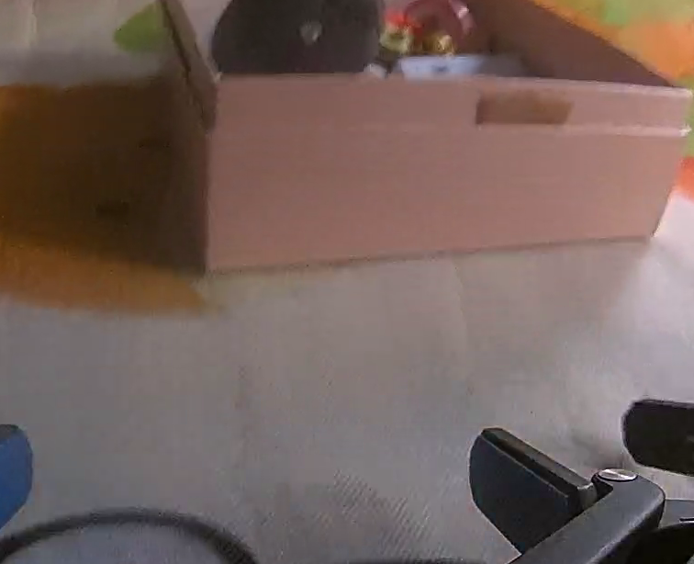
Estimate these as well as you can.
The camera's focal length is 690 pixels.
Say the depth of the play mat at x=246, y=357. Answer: 202mm
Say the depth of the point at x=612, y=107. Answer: 240mm
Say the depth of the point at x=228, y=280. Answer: 230mm
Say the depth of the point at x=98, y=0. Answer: 460mm
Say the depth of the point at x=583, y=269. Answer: 261mm
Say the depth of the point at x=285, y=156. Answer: 211mm
